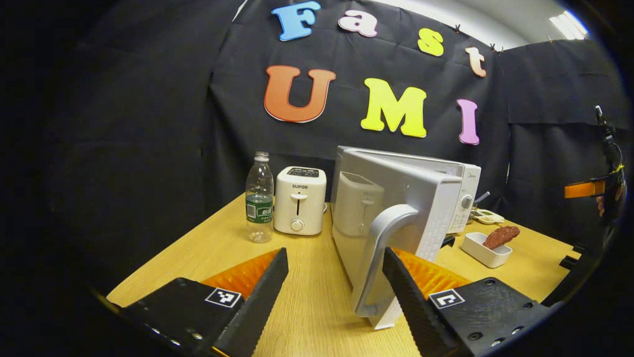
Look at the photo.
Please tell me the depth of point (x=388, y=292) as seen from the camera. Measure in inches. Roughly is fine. 6 in
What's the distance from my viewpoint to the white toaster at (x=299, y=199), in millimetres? 437 mm
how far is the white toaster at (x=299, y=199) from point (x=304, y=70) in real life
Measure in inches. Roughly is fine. 27 in
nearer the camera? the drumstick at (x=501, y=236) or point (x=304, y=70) the drumstick at (x=501, y=236)
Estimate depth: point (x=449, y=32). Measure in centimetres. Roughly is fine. 72 cm
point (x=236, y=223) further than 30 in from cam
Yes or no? no
